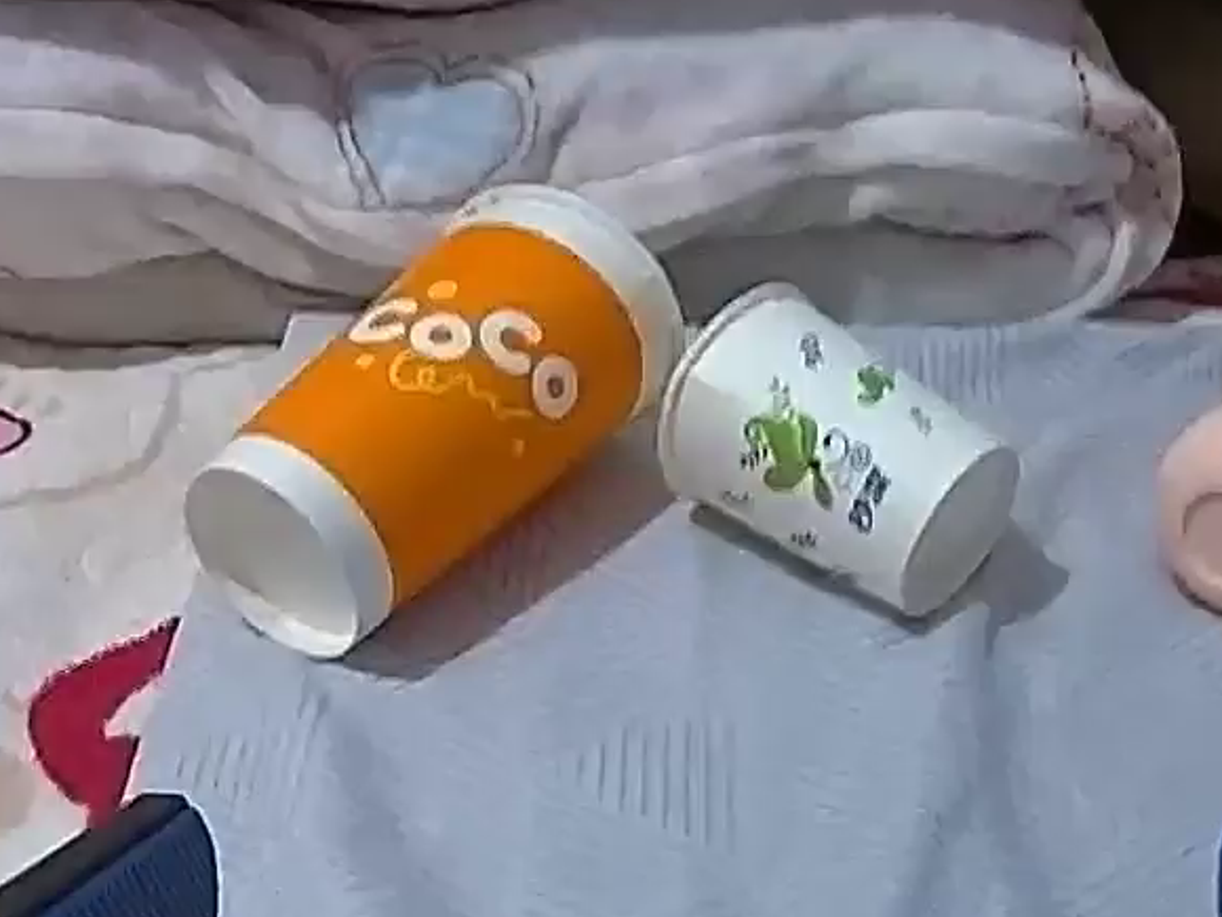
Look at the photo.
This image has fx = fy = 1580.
- What's nearer the camera in this picture, the blue-grey cloth near (662, 888) or the white leaf-print paper cup near (791, 431)?
= blue-grey cloth
- What's the z-distance of the orange COCO cup near (534, 325) from the camera, in millimetres? Just the number.
= 417
- Quick check: width of the white leaf-print paper cup near (791, 431), in millimetres? Just the number.
= 56
- Could you tell me whether the orange COCO cup near (534, 325) would fit into a gap 150 mm wide?
= Yes
